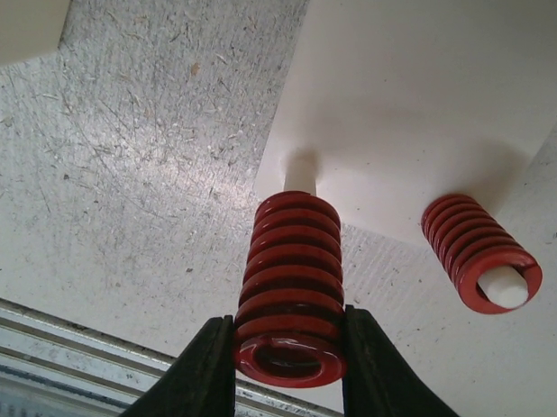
Depth reading at the table at (x=146, y=148)? -> Looking through the camera, the table at (x=146, y=148) is about 18.4 cm away.
Checking: how far is the point at (x=456, y=93) from my camera right now? -> The distance from the camera to the point at (x=456, y=93) comes out to 15.1 cm.
How long would a straight line from the point at (x=333, y=189) to the table at (x=146, y=148) be? -> A straight line from the point at (x=333, y=189) to the table at (x=146, y=148) would be 10.0 cm long.
Is the white peg at (x=300, y=167) less than 10 cm away from where the picture was taken? (yes/no) -> no
distance from camera to the point at (x=225, y=149)? -> The range from the camera to the point at (x=225, y=149) is 18.2 cm.
What's the depth to the white plate at (x=425, y=85)? -> The white plate at (x=425, y=85) is at a depth of 15.1 cm.
For the large spring at (x=290, y=274) and the point at (x=333, y=189), whose distance to the camera is larger? -> Of the pair the large spring at (x=290, y=274) and the point at (x=333, y=189), the one farther out is the point at (x=333, y=189).
Report the depth value at the point at (x=85, y=387). -> From where the picture was taken, the point at (x=85, y=387) is about 26.9 cm away.
